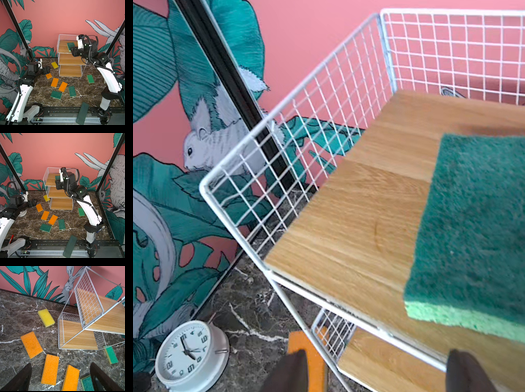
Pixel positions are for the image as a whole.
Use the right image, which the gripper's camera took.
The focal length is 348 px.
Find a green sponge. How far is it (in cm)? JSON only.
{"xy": [485, 238], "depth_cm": 17.9}
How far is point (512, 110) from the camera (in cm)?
27.3
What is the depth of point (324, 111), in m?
0.704
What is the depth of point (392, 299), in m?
0.190
